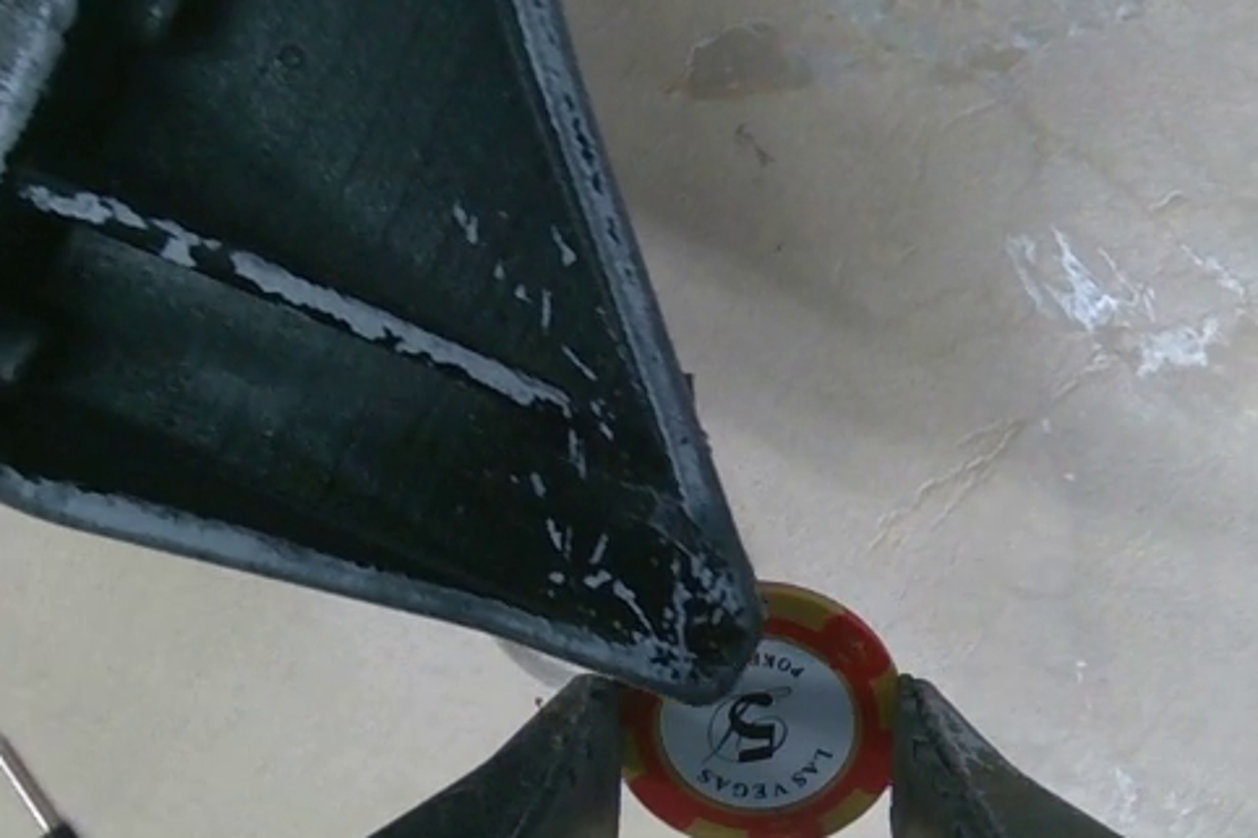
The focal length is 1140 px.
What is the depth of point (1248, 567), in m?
0.233
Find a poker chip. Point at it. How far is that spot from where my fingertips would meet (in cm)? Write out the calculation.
Where the fingertips would meet: pixel (760, 713), depth ≈ 14.8 cm
Poker chip: pixel (758, 768), depth ≈ 15.1 cm
Ahead = object depth - fingertip depth = 15.1 - 14.8 = 0.3 cm
Right of the fingertips ≈ 0.0 cm
Down from the fingertips ≈ 0.8 cm
Distance = √(ahead² + right² + down²) = √(0.3² + 0.0² + 0.8²) = 0.9 cm
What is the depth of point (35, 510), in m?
0.087
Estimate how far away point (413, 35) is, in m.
0.095
